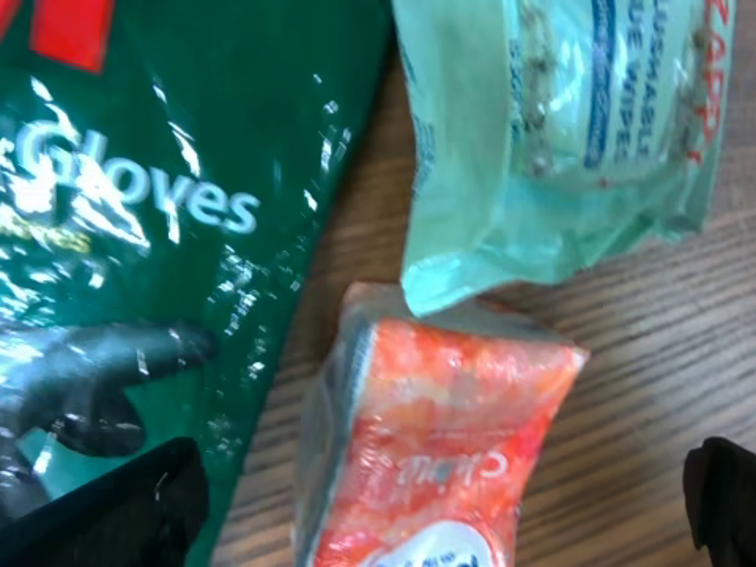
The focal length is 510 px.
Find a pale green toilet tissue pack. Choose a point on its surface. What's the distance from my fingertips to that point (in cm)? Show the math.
Where the fingertips would meet: pixel (448, 465), depth: about 9.5 cm
Pale green toilet tissue pack: pixel (569, 88), depth: about 8.6 cm
Forward = object depth - fingertip depth = 8.6 - 9.5 = -0.9 cm
Right of the fingertips: about 2.1 cm
Down from the fingertips: about -6.7 cm
Distance = sqrt(forward^2 + right^2 + down^2) = sqrt((-0.9)^2 + 2.1^2 + (-6.7)^2) = 7.1 cm
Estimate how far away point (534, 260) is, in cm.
10.5
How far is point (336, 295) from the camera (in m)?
0.119
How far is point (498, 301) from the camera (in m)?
0.136
